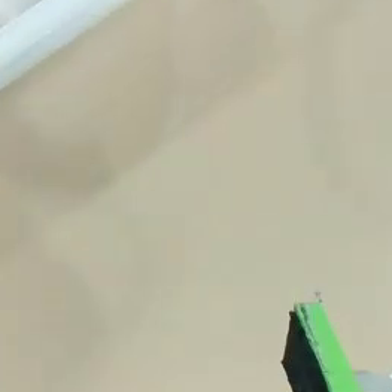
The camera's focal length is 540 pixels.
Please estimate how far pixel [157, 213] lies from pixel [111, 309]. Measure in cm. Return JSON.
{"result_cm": 7.9}

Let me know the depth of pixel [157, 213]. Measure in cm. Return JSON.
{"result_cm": 40.2}

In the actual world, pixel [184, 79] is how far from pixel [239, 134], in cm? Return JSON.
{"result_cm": 6.0}

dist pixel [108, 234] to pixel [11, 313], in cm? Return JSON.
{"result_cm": 9.4}

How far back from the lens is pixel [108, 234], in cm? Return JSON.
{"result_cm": 39.5}

